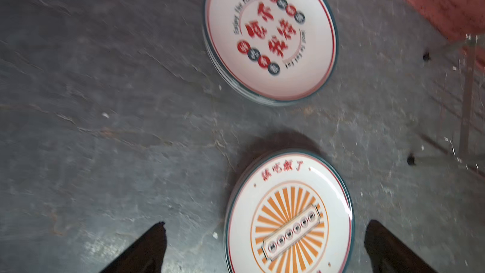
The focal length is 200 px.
Measured against the claw, the plate at pixel (x=289, y=229) lies right.
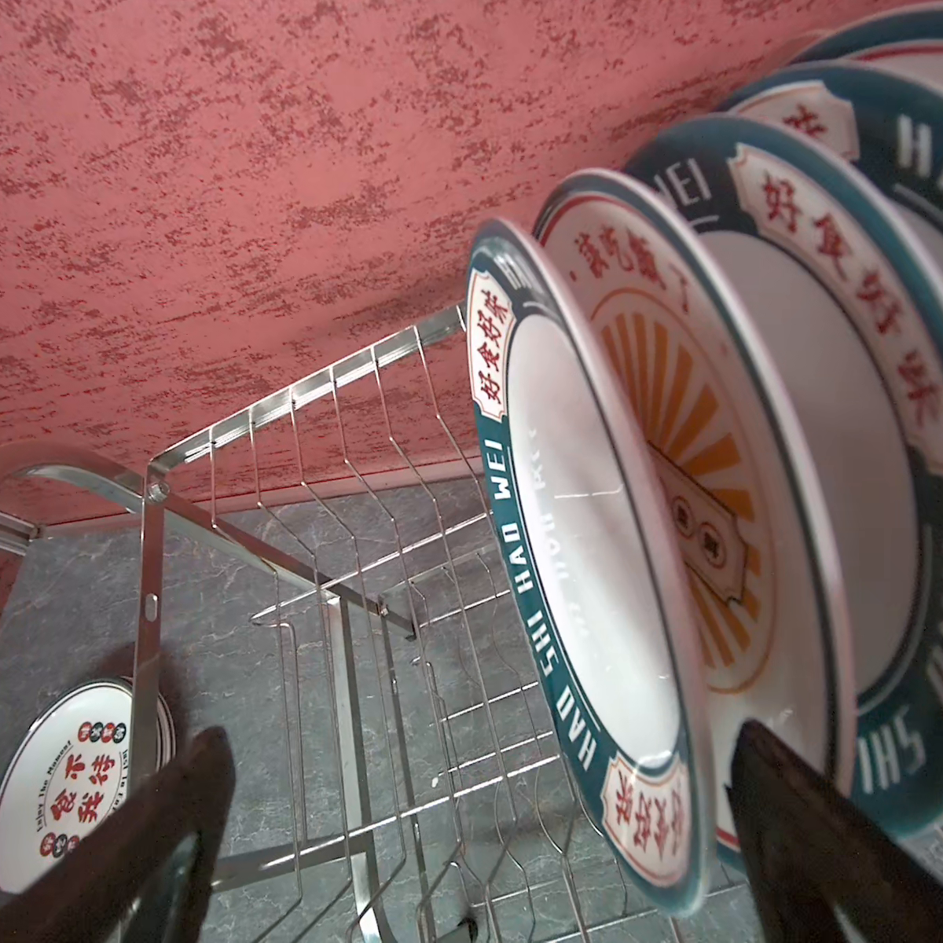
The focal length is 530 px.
Measured against the claw, the teal-banded plate at pixel (x=835, y=277) lies right.
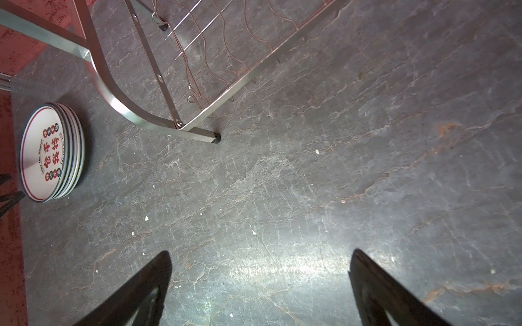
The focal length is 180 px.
Measured against the claw, the dish rack at pixel (x=80, y=44) lies left.
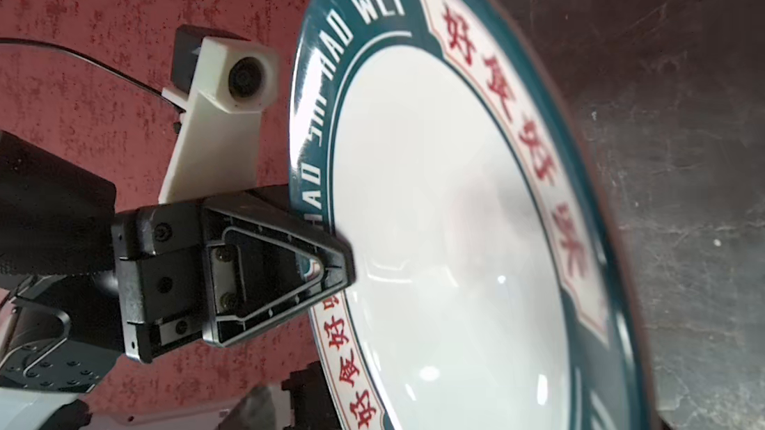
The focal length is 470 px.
Measured against the claw, the teal-banded plate at pixel (x=484, y=360) lies right.
